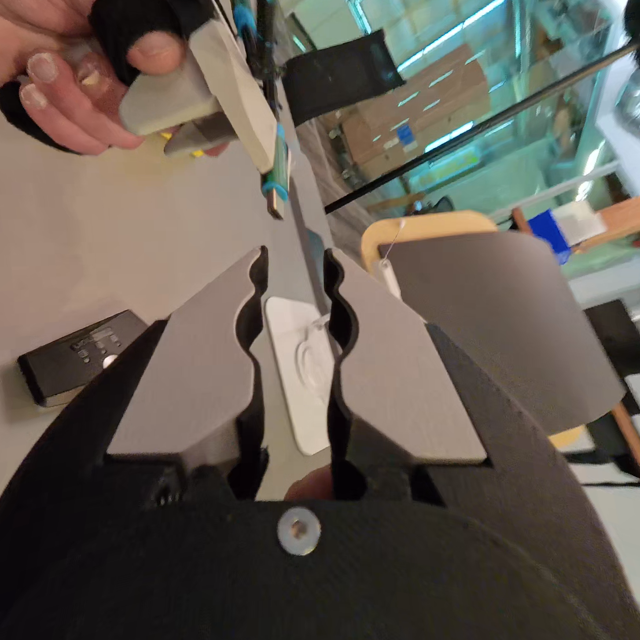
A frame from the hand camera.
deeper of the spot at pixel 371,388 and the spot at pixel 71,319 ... the spot at pixel 71,319
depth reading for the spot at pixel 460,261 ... 20.3 inches
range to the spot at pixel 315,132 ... 145.5 inches
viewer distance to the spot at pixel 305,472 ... 18.7 inches
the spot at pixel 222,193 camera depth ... 20.2 inches
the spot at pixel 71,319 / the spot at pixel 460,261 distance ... 18.7 inches
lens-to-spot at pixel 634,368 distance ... 63.1 inches
